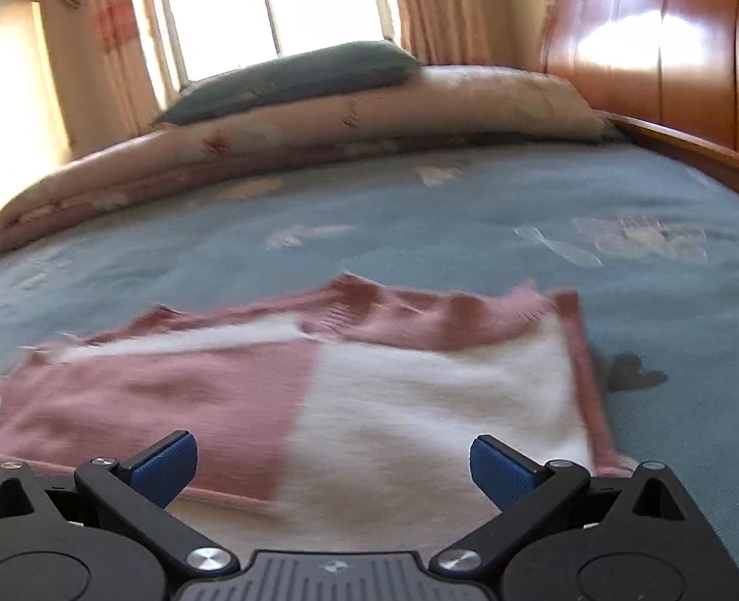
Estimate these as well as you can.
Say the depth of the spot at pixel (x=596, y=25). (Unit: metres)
0.885 m
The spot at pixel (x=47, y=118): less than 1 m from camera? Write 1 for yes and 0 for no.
0
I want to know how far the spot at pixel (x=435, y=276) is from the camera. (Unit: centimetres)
36.6 cm
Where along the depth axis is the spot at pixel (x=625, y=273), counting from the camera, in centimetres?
32.0 cm
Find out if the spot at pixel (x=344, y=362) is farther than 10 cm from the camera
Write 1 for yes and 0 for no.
1
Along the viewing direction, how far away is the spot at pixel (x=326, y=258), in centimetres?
44.2 cm
